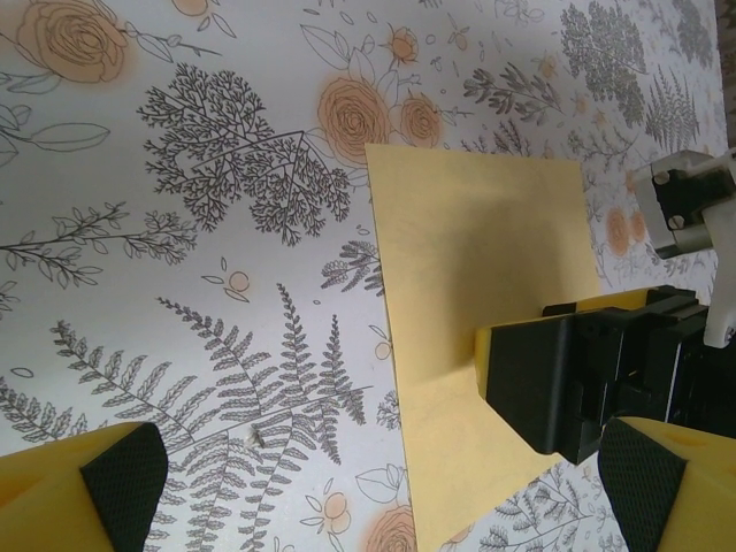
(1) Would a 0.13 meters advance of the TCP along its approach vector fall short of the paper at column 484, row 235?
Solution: yep
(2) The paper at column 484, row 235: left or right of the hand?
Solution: With respect to the fingers, the paper at column 484, row 235 is located on the right.
